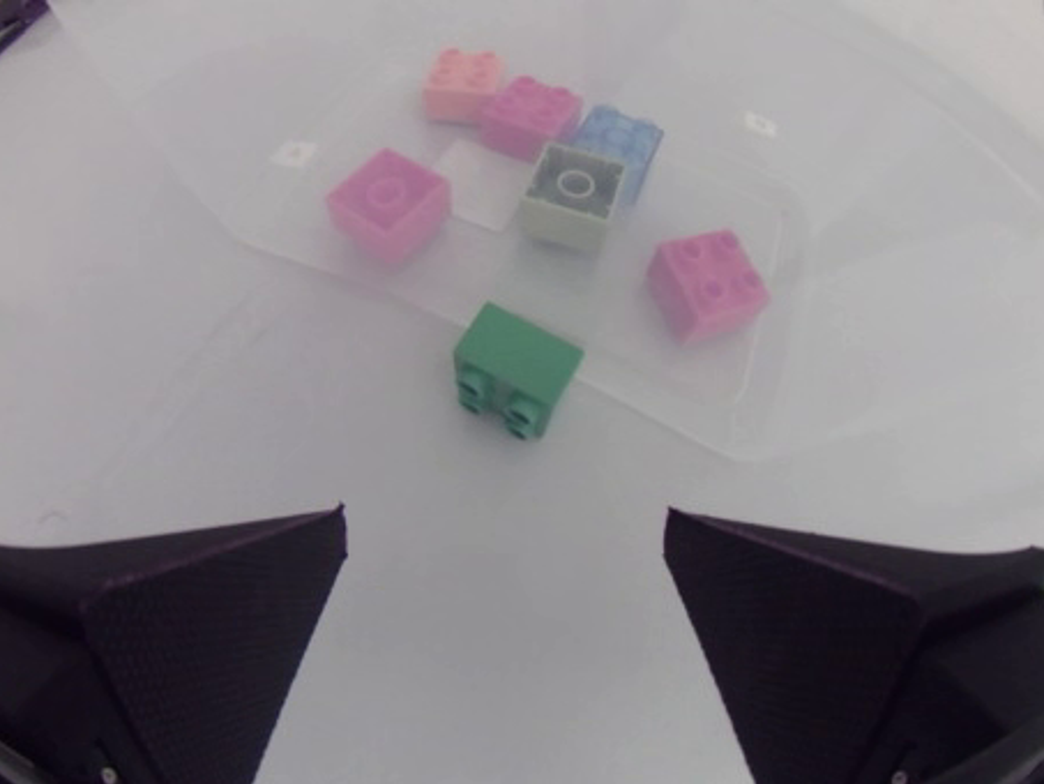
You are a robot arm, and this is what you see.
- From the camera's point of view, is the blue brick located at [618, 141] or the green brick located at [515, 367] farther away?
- The blue brick.
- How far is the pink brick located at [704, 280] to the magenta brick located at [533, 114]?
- 9.5 cm.
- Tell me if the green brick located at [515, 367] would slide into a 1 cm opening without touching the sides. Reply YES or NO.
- NO.
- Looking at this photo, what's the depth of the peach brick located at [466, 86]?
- 19.6 cm.
